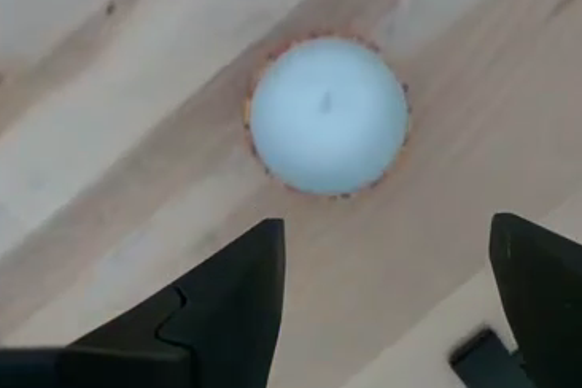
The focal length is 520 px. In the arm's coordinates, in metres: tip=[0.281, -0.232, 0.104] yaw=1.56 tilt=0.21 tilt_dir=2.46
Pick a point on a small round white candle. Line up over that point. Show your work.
Small round white candle: pixel (326, 124)
Going straight down, the gripper lands at: (335, 156)
Gap right in the picture ≈ -0.003 m
Gap up in the picture ≈ 0.012 m
Picture right, in the arm's axes = (cos(yaw), sin(yaw)) = (cos(1.56), sin(1.56)) = (0.011, 1.000)
Picture up, in the arm's axes = (-sin(yaw), cos(yaw)) = (-1.000, 0.011)
Move = gap right × picture right + gap up × picture up = -0.003 × (0.011, 1.000) + 0.012 × (-1.000, 0.011) = (-0.012, -0.003) m
Goal = tip + move = (0.281, -0.232) + (-0.012, -0.003) = (0.269, -0.235) m
Length of the move = √((-0.012)² + (-0.003)²) = 0.012 m
Lined up already (within 0.02 m)? 0.012 < 0.02, so yes
